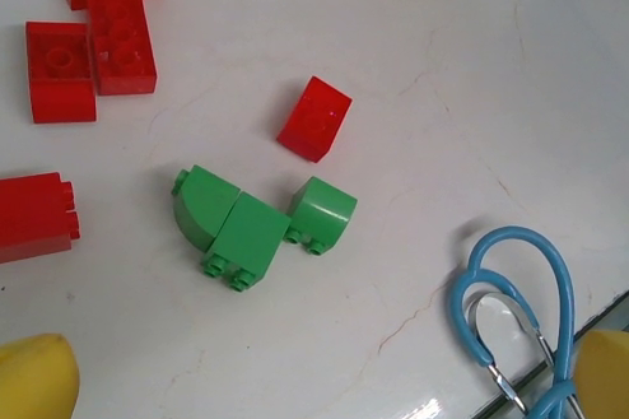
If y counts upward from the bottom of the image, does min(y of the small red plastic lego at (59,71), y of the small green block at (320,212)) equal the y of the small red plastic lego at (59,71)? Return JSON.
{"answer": "no"}
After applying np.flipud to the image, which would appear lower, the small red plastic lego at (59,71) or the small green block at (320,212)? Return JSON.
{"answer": "the small red plastic lego"}
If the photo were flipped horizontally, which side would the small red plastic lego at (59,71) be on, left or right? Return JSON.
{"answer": "right"}
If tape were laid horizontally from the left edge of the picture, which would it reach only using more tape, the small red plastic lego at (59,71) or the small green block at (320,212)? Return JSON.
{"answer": "the small green block"}
